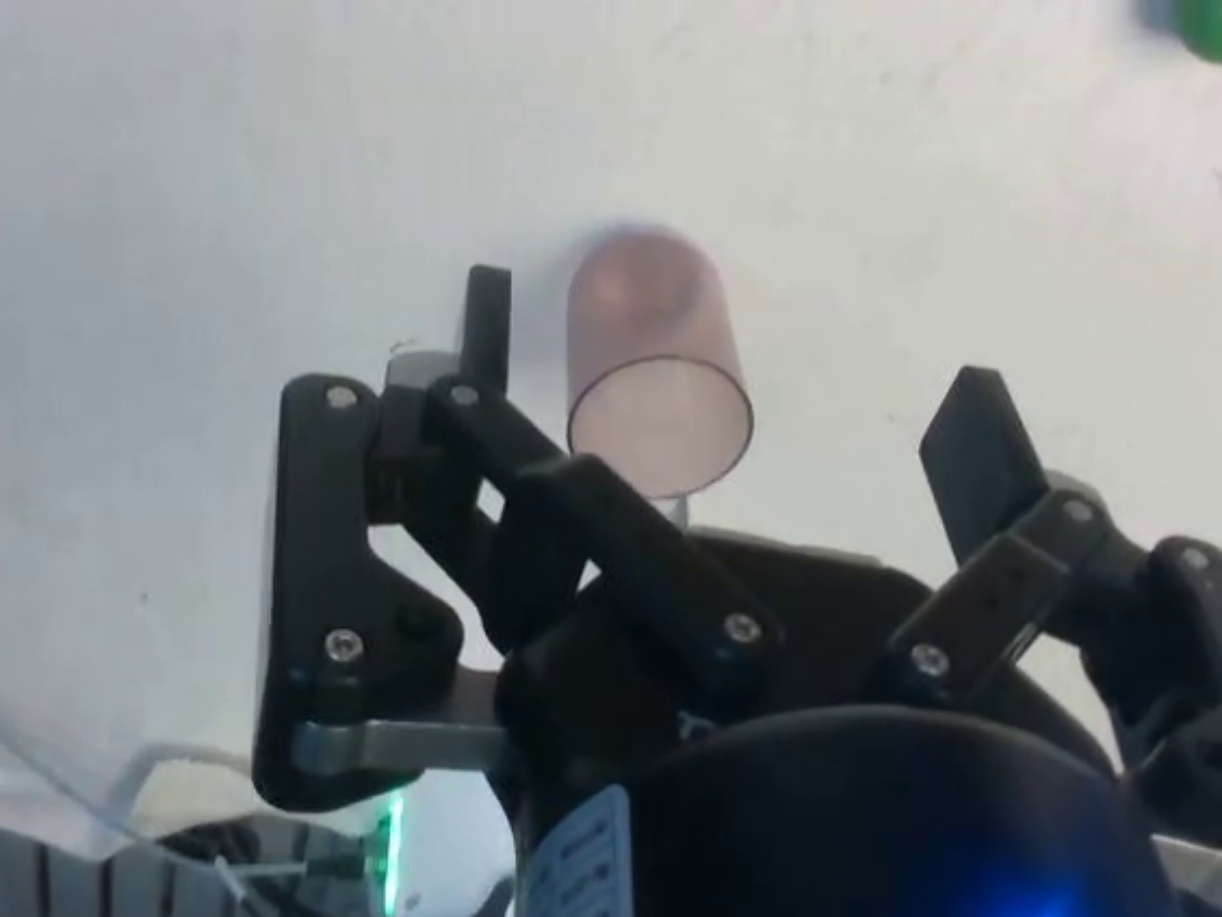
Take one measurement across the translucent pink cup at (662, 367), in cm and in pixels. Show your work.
Real size ≈ 6.2 cm
Endpoints: (568, 371), (739, 365)
Apparent size = √((739 − 568)² + (371 − 365)²) = 171 px
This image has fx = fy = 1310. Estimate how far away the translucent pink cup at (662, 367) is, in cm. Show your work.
Depth = focal length × real size ÷ apparent size = 1310 × 6.2 ÷ 171 = 47.5 cm
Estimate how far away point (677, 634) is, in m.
0.139
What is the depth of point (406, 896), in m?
0.682
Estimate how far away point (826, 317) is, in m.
0.558
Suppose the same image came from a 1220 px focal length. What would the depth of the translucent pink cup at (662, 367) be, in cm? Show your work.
Depth = focal length × real size ÷ apparent size = 1220 × 6.2 ÷ 171 = 44.2 cm
